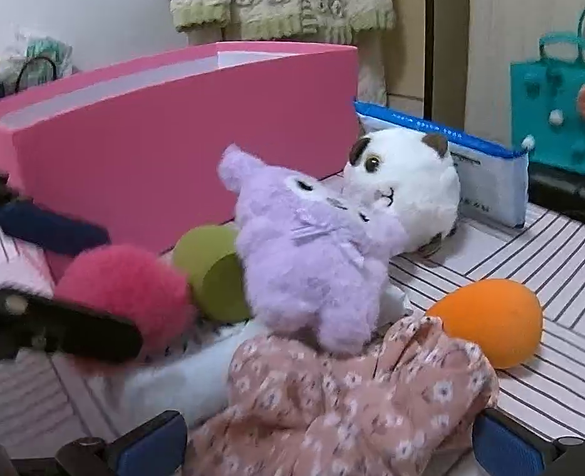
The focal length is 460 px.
(1) Calculate the distance from the surface at (560,133) to the surface at (480,25). Report lengths in mm. A rough figure will do. Don't use digits.
Solution: Three hundred sixty-eight millimetres.
(2) Could you estimate how far the surface at (173,356) is from the camera in mm? A rough figure will do. Don't use digits.
Solution: One hundred eighty-four millimetres.
(3) How far from the surface at (173,356) is the surface at (131,64) in mm? A rough figure will do. Don't use digits.
Solution: Three hundred seventy-two millimetres.
(4) Depth of the surface at (480,25) from the viewer in mm? A rough figure will do. Don't use digits.
Solution: Nine hundred sixty-four millimetres.
(5) What distance is the surface at (118,40) from the camera at in mm? A rough figure will do. Don't use digits.
Solution: One thousand four hundred fifty-five millimetres.
(6) Could you check if the surface at (131,64) is closer to the camera than 700 millimetres?
Solution: Yes.
(7) The surface at (560,133) is it farther from camera than the surface at (290,473)?
Solution: Yes.
